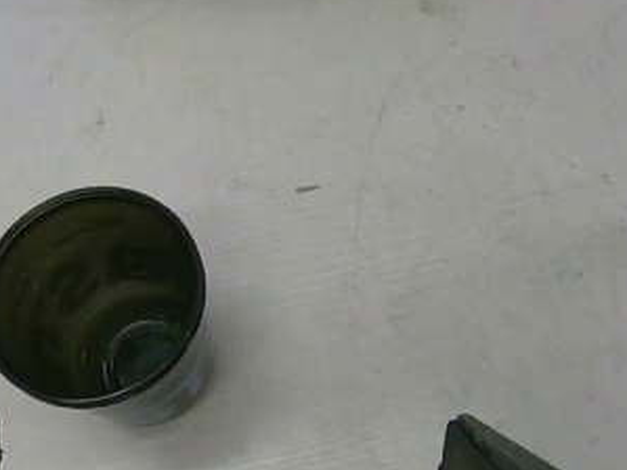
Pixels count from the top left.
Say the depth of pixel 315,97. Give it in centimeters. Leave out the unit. 45.4
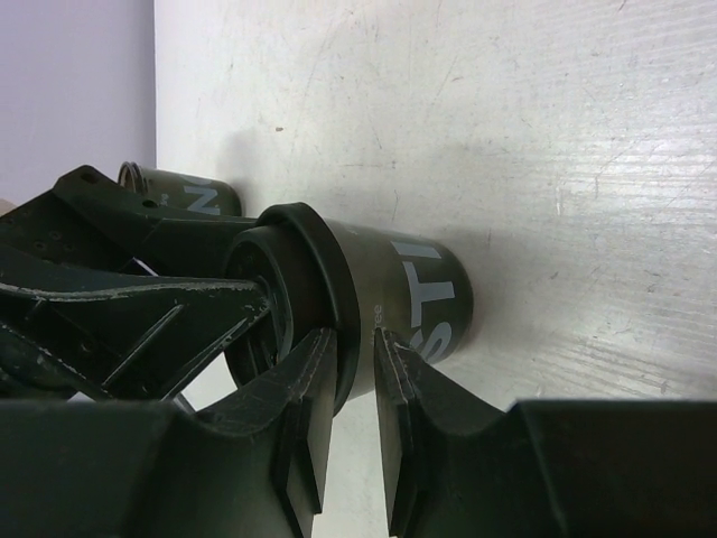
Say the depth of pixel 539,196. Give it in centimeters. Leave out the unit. 18.9
